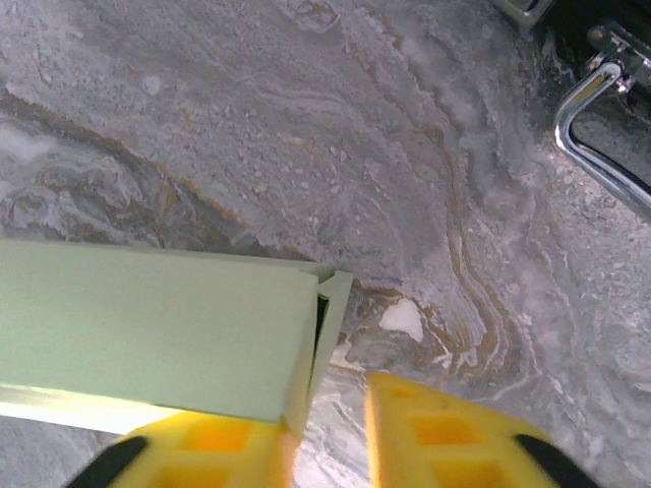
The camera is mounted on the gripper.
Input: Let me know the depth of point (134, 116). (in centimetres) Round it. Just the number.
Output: 21
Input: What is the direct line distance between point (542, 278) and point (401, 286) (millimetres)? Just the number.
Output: 66
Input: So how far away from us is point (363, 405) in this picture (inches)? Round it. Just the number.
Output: 8
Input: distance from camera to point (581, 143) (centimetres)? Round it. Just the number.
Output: 18
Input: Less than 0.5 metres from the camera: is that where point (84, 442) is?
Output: Yes.
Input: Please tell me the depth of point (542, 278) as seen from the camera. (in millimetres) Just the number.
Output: 187
